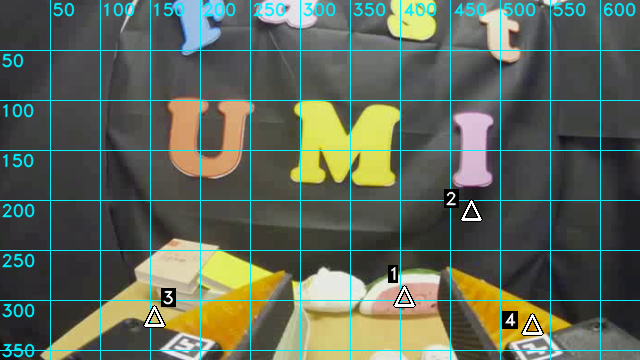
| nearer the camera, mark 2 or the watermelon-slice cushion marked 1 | the watermelon-slice cushion marked 1 |
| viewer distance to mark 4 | 7.7 centimeters |
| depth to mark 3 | 59.5 centimeters |
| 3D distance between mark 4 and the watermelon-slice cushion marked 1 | 69.9 centimeters |
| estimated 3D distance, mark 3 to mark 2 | 109.2 centimeters |
